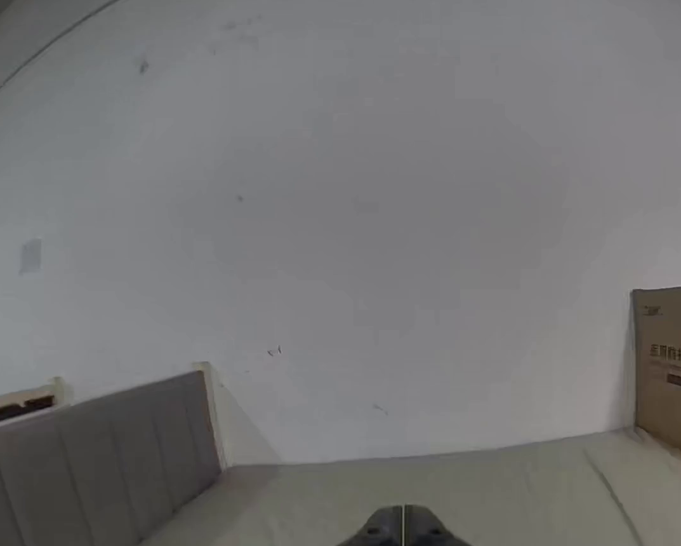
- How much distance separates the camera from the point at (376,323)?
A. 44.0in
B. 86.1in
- A.
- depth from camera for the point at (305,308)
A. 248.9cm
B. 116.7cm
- B.
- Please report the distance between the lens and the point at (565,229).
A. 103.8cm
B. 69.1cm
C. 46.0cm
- A.
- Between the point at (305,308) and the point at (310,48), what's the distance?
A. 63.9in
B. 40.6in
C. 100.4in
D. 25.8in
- B.
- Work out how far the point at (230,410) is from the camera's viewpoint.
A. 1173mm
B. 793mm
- A.
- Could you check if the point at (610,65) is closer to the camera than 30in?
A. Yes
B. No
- B.
